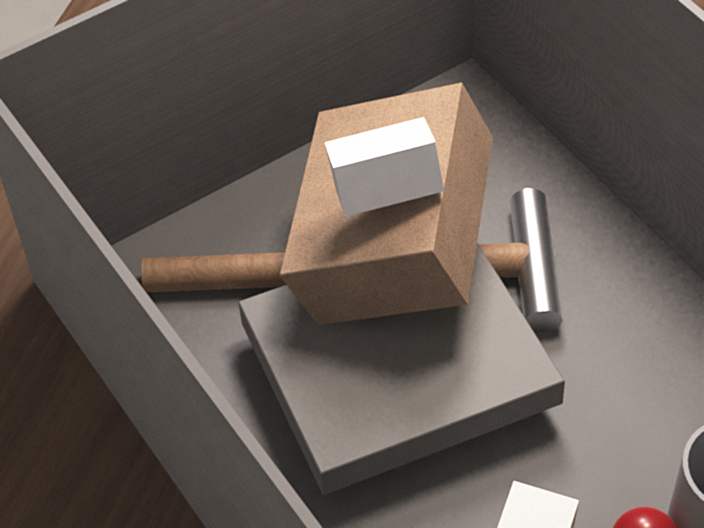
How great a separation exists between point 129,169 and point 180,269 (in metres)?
0.080

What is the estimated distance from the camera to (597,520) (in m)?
1.008

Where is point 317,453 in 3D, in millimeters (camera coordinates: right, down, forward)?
(-22, 120, 989)

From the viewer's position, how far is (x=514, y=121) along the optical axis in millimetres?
1221

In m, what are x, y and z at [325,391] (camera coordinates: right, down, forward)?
(-0.017, 0.083, 1.020)

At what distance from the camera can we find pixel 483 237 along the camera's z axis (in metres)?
1.152

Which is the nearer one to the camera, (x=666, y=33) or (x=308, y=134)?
(x=666, y=33)

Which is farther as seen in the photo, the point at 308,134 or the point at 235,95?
the point at 308,134

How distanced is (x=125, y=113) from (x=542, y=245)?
30.6 centimetres

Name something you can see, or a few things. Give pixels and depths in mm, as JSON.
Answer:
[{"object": "box", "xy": [394, 238], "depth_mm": 989}]

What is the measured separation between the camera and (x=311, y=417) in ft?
3.304

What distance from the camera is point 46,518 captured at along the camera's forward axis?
3.362 feet

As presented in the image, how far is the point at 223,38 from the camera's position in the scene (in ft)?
3.538

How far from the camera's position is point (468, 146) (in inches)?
41.21

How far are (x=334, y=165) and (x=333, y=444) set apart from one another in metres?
0.178

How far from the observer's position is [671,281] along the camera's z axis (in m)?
1.122

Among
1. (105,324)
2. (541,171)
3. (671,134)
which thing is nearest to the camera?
(105,324)

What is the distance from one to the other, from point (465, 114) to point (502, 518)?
271 mm
